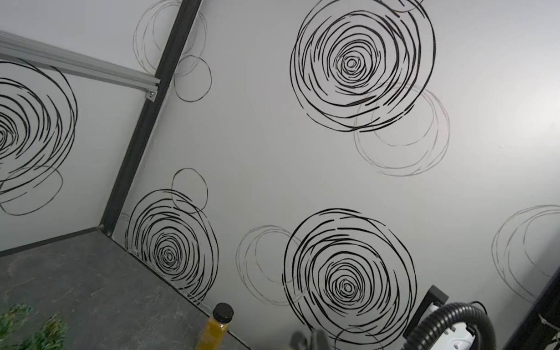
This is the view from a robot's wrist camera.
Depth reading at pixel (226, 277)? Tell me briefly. About 841 mm.
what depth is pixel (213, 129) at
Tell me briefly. It's about 823 mm away.
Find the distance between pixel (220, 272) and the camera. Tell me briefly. I'd estimate 847 mm.
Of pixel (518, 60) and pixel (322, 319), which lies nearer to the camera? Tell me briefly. Looks like pixel (518, 60).
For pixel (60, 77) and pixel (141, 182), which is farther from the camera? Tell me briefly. Looks like pixel (141, 182).
